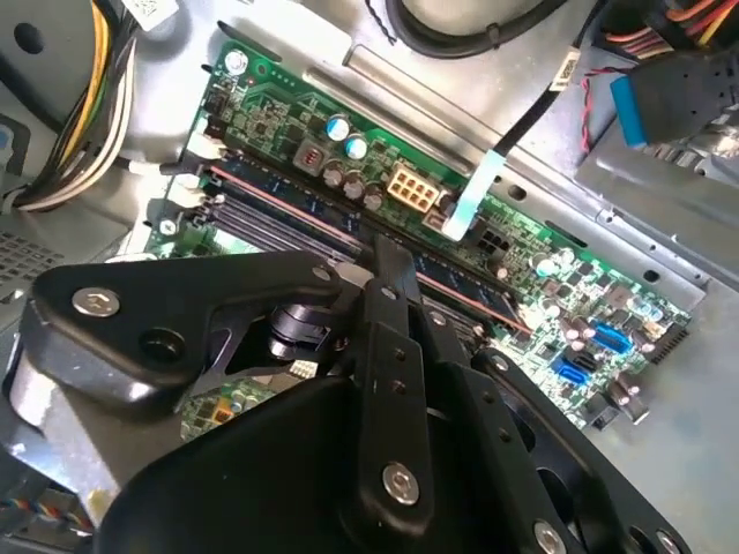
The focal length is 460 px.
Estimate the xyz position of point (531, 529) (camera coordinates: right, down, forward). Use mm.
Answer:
(23, 35, 63)

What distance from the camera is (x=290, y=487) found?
0.207 feet

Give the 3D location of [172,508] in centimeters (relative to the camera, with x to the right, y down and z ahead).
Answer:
(-2.3, 2.7, 5.3)

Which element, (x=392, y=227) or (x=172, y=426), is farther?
(x=392, y=227)

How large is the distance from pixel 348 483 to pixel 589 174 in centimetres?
17.7

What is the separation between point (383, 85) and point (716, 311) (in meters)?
0.19

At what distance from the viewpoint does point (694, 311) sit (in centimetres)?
22.8

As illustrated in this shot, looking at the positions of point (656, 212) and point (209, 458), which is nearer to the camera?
point (209, 458)

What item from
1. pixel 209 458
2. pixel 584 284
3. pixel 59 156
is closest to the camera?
pixel 209 458

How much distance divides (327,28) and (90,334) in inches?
5.68

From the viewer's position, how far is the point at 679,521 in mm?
194

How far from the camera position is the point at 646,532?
0.08m

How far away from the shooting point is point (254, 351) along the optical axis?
0.342 feet

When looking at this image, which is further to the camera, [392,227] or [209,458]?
[392,227]

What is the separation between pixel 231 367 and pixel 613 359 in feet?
0.68

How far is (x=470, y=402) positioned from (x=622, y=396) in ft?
0.62

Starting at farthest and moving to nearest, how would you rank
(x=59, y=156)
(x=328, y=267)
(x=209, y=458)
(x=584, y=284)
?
(x=584, y=284) > (x=59, y=156) > (x=328, y=267) > (x=209, y=458)

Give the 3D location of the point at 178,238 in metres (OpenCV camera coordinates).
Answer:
(-0.082, -0.016, 0.195)

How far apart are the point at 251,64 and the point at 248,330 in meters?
0.11

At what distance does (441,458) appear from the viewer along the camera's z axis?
79mm

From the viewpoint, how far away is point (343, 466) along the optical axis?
0.07 m

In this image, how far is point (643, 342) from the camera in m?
0.23

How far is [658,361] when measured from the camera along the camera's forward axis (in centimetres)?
23.0
